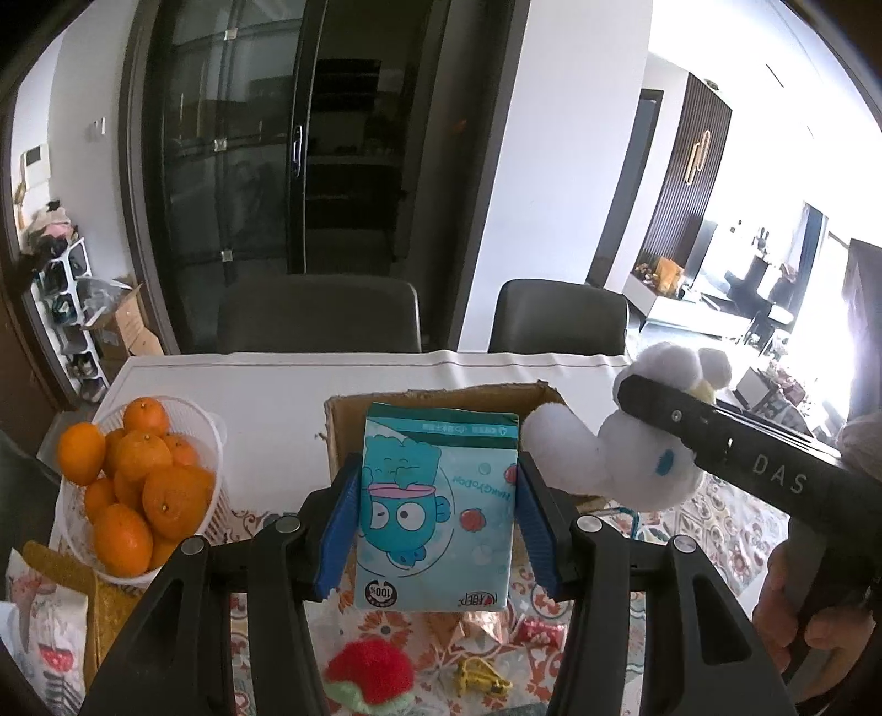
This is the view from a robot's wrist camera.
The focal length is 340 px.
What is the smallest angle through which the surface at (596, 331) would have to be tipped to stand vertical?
33 deg
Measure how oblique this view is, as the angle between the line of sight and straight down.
52 deg
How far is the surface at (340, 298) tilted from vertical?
23 deg
